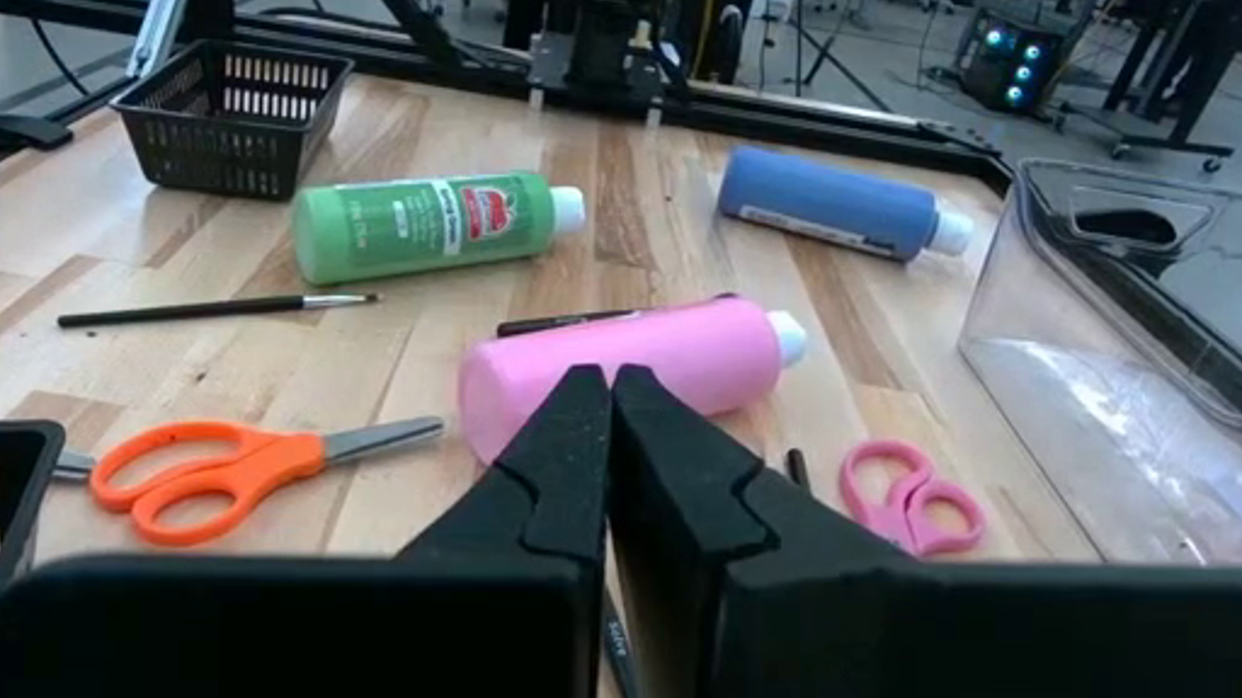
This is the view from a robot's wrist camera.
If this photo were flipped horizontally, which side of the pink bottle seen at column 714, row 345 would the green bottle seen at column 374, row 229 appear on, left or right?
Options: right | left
right

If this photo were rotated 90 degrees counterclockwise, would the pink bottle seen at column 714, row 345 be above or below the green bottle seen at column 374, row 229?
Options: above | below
above

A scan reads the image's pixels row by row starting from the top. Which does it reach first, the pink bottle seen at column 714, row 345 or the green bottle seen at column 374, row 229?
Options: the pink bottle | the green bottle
the green bottle

